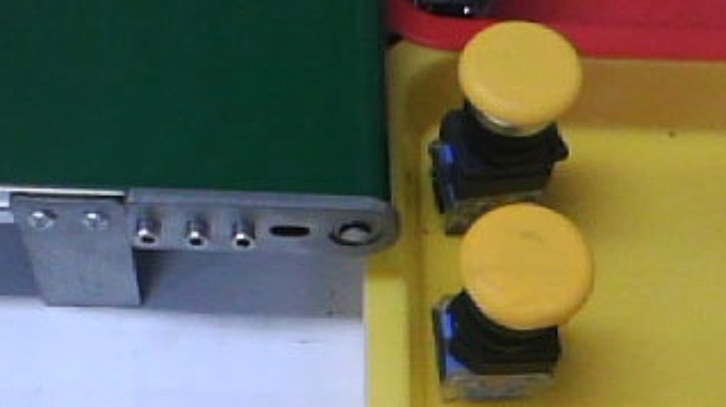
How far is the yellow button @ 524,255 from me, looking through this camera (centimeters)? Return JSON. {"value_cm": 31.0}
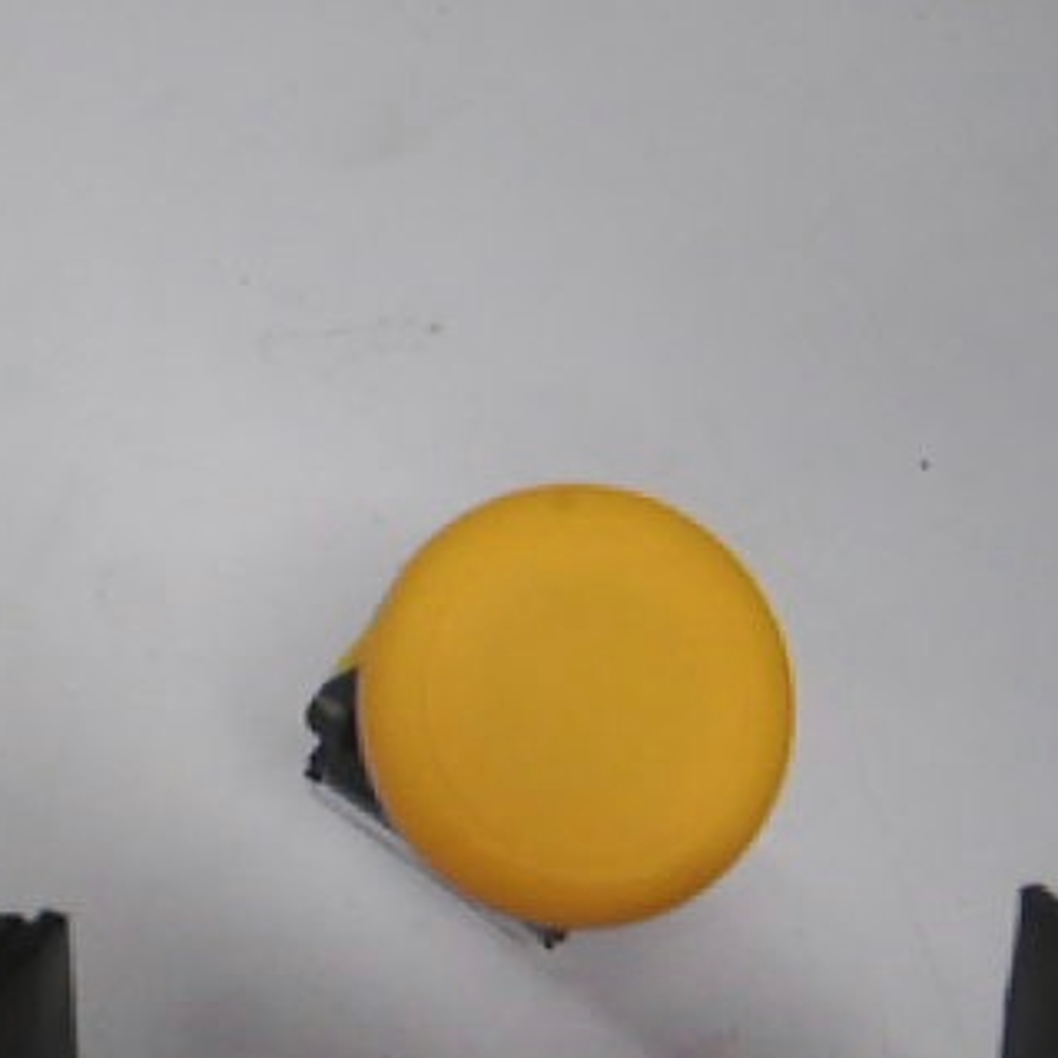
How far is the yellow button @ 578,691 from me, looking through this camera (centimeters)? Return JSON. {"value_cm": 14.0}
